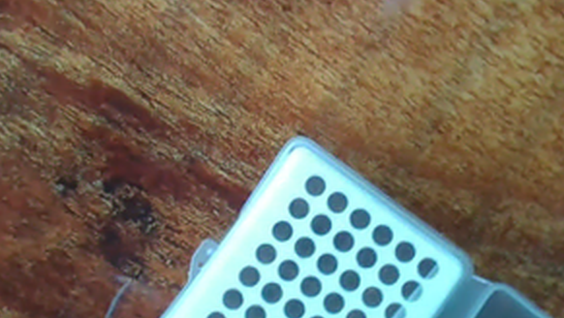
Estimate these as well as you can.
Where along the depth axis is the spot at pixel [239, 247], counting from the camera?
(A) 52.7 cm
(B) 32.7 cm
(B)
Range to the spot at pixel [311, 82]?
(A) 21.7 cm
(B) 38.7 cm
(B)
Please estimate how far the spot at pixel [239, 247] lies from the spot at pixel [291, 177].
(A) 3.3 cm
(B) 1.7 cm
(A)
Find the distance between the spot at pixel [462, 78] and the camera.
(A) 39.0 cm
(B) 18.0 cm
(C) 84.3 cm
(A)
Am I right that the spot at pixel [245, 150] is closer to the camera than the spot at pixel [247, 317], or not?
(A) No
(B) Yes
(A)
